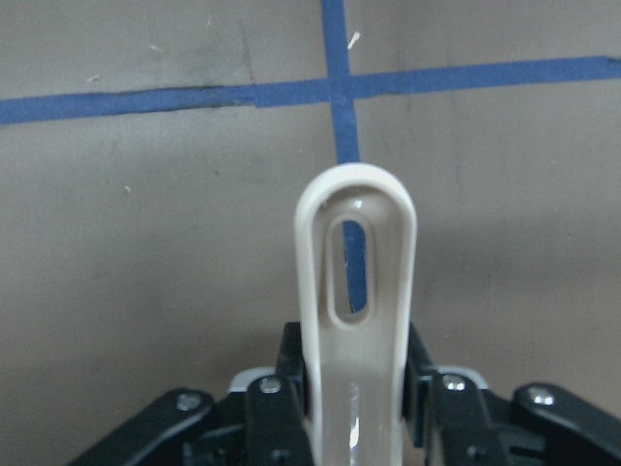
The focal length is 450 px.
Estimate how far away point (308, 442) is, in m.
0.079
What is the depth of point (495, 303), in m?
0.214
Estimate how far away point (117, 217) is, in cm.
19.9
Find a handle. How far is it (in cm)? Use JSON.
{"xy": [354, 353], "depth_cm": 15.3}
